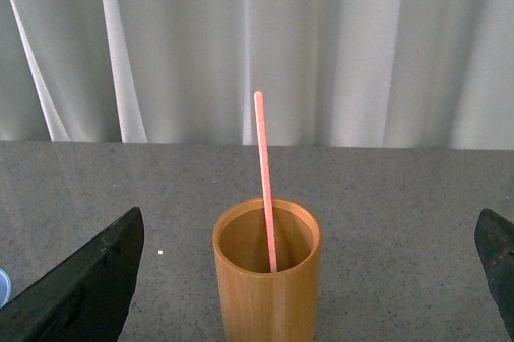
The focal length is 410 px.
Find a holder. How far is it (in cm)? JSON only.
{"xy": [266, 296], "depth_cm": 28.3}
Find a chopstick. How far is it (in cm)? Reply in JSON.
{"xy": [265, 175], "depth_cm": 33.1}
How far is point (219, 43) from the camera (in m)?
0.608
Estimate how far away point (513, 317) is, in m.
0.086
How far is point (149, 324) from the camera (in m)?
0.386
